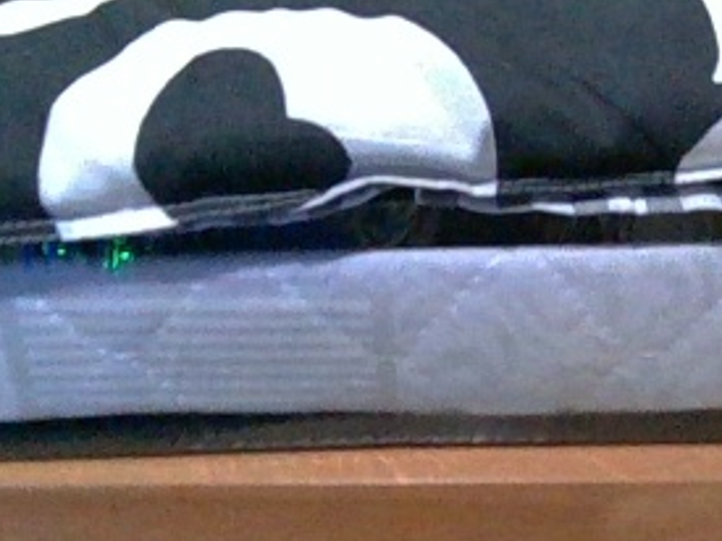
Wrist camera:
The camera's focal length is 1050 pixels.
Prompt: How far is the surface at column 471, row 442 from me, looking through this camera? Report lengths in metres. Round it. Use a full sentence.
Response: The surface at column 471, row 442 is at a depth of 0.30 metres.

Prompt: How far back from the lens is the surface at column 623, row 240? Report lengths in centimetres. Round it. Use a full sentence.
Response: The depth of the surface at column 623, row 240 is 28 centimetres.

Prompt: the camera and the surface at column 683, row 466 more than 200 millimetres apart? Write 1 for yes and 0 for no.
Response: 1

